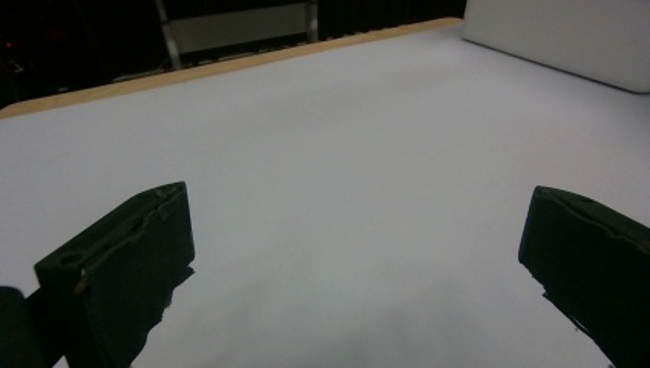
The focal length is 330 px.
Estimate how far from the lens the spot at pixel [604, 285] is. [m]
0.070 meters
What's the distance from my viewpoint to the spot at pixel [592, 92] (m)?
0.381 meters
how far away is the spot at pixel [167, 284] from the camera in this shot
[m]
0.078 meters
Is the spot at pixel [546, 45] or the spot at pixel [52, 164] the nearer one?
the spot at pixel [52, 164]
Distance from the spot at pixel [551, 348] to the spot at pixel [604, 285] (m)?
0.121 meters
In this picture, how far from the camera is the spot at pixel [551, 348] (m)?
0.161 meters
